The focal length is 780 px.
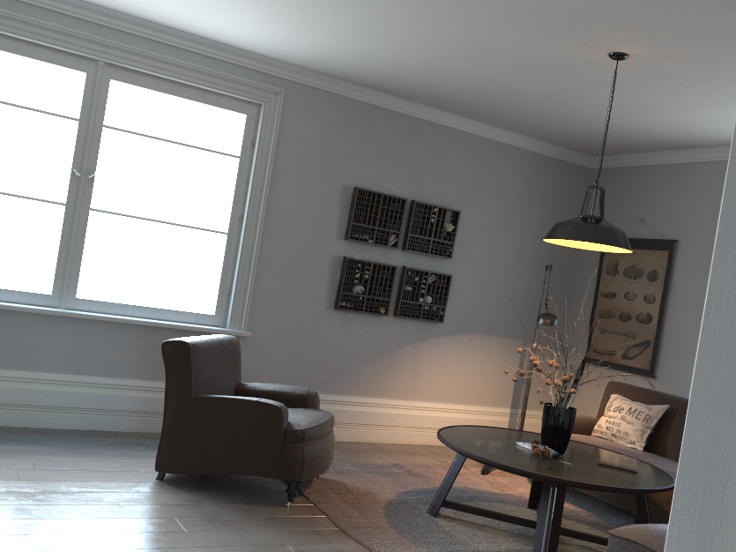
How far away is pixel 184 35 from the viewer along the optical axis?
5.29m

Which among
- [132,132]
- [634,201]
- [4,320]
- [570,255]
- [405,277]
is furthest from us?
[570,255]

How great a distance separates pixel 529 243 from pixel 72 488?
4.49 m

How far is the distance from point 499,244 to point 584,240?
269 centimetres

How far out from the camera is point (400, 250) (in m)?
6.35

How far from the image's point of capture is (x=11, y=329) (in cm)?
493

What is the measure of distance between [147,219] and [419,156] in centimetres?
226

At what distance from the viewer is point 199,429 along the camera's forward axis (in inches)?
167

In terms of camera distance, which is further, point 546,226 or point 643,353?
point 546,226

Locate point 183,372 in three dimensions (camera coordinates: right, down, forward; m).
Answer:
(-1.01, 0.53, 4.27)

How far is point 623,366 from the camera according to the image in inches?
261

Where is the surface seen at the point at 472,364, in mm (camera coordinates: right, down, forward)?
(911, 771, 6802)

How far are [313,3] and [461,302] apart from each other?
313cm

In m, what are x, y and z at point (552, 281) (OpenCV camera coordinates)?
(1.69, 0.05, 7.19)

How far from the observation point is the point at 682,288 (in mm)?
6289

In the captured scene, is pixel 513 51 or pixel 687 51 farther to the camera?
pixel 513 51

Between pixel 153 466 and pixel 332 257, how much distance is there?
217 cm

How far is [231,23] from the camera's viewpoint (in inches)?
193

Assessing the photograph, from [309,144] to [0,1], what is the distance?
223cm

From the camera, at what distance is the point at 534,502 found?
16.3 feet

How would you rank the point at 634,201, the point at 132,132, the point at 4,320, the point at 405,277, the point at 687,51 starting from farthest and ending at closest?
1. the point at 634,201
2. the point at 405,277
3. the point at 132,132
4. the point at 4,320
5. the point at 687,51

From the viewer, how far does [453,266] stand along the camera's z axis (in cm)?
662

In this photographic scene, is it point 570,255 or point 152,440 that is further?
point 570,255
